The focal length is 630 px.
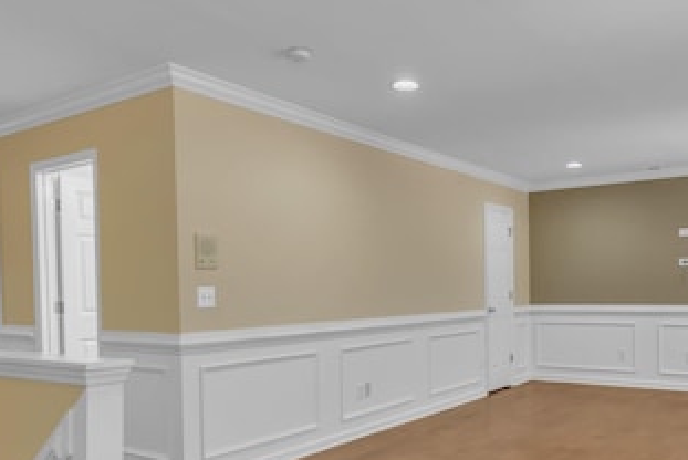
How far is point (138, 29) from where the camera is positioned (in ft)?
11.3

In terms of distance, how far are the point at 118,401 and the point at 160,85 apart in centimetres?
230

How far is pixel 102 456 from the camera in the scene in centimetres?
226

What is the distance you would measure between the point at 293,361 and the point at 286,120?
1744 millimetres

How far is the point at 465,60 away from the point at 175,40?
62.8 inches

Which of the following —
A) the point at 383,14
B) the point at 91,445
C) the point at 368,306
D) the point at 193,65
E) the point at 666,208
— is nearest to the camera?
the point at 91,445

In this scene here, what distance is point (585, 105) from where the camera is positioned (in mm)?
4576

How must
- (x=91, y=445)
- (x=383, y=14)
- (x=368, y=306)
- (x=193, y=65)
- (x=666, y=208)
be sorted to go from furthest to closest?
(x=666, y=208), (x=368, y=306), (x=193, y=65), (x=383, y=14), (x=91, y=445)

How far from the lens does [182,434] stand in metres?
3.81

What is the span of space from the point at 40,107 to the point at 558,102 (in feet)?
12.1

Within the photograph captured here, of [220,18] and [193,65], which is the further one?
[193,65]

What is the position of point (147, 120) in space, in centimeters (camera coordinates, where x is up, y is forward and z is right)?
(65, 419, -119)

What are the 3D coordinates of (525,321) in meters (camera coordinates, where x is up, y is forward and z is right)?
(-1.17, 7.64, 2.32)

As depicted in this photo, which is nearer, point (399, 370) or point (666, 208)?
point (399, 370)

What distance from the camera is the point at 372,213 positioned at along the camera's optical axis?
5.43 meters

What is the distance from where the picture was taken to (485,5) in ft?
9.91

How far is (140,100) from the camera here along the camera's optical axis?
4.24m

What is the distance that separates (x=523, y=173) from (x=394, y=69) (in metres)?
3.85

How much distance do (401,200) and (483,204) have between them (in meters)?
1.62

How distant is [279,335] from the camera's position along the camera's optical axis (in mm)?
4444

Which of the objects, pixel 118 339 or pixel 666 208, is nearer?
pixel 118 339

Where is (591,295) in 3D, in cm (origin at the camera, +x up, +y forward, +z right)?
(-80, 730, 305)

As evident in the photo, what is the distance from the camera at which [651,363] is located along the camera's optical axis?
673cm
